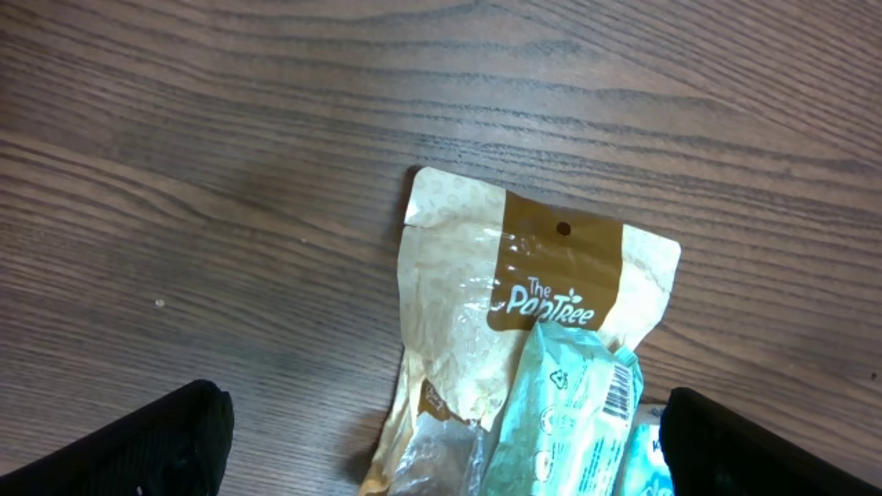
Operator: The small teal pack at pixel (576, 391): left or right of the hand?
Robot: Right, I think.
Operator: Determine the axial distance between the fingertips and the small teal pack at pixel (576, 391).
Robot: It's 81 millimeters.
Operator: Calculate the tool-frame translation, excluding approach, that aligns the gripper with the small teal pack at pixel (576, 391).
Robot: It's 61 millimeters to the right and 73 millimeters down in the gripper's frame.
